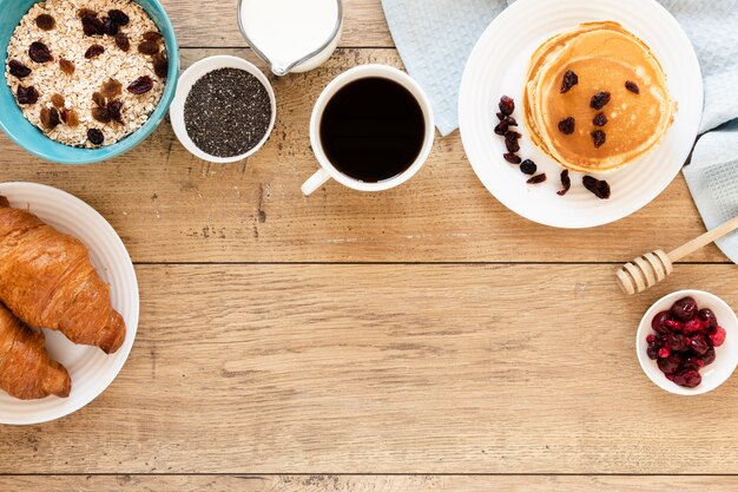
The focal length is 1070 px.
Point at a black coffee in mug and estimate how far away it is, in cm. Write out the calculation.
Pixel: (373, 129)
Edge pixels: (328, 157), (417, 102)
Apparent size = √((417 - 328)² + (157 - 102)²) = 105 px
Real size ≈ 7.6 cm
Distance from the camera = focal length · real size / apparent size = 1070 · 7.6 / 105 = 77.4 cm
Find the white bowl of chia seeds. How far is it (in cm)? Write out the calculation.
Pixel: (223, 109)
Edge pixels: (210, 161), (237, 57)
Apparent size = √((237 - 210)² + (161 - 57)²) = 107 px
Real size ≈ 7.9 cm
Distance from the camera = focal length · real size / apparent size = 1070 · 7.9 / 107 = 79.0 cm
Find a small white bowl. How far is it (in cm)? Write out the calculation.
Pixel: (188, 87)
Edge pixels: (188, 149), (241, 58)
Apparent size = √((241 - 188)² + (149 - 58)²) = 105 px
Real size ≈ 7.7 cm
Distance from the camera = focal length · real size / apparent size = 1070 · 7.7 / 105 = 78.5 cm
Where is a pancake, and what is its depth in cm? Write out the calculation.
Pixel: (594, 77)
Edge pixels: (540, 46), (652, 148)
Apparent size = √((652 - 540)² + (148 - 46)²) = 151 px
Real size ≈ 10.7 cm
Distance from the camera = focal length · real size / apparent size = 1070 · 10.7 / 151 = 75.8 cm
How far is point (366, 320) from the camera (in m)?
0.832
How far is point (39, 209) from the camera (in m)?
0.801
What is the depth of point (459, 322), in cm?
83.2
